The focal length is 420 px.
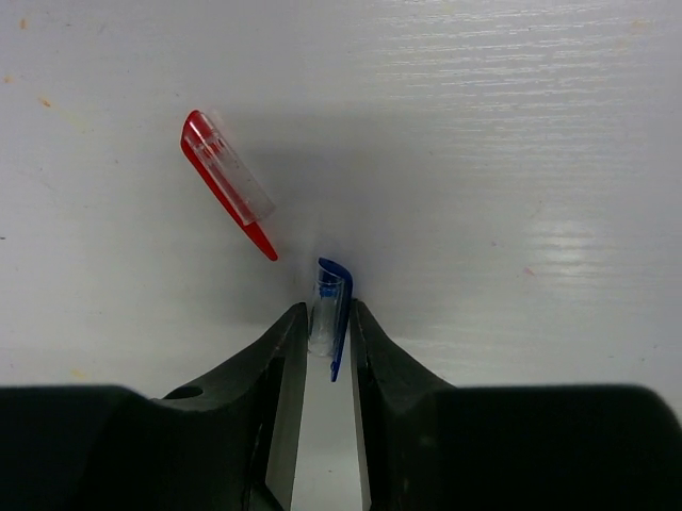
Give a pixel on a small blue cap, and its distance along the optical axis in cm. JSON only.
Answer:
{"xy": [331, 303], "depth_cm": 14.7}

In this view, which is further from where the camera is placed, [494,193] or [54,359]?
[54,359]

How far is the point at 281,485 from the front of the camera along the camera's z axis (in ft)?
0.337

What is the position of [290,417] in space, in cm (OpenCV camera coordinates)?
(-1.5, 4.4, 11.7)

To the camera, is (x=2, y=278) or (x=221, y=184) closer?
(x=221, y=184)

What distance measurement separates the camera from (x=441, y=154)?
127mm

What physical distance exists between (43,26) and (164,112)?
40 millimetres

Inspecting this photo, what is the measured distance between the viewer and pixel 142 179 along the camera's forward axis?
138mm

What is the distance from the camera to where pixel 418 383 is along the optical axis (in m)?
0.080

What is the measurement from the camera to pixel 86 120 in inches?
5.18

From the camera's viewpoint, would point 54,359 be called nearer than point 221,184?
No

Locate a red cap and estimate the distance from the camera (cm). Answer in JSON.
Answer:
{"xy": [226, 184], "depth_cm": 13.4}

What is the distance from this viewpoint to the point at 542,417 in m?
0.033

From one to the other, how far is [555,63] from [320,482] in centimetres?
18.8

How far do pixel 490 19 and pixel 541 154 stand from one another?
0.040 meters

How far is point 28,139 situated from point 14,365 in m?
0.102

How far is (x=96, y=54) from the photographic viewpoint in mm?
123

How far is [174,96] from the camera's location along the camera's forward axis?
126 mm

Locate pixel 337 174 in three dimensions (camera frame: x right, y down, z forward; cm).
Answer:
(-0.2, -2.6, 13.2)
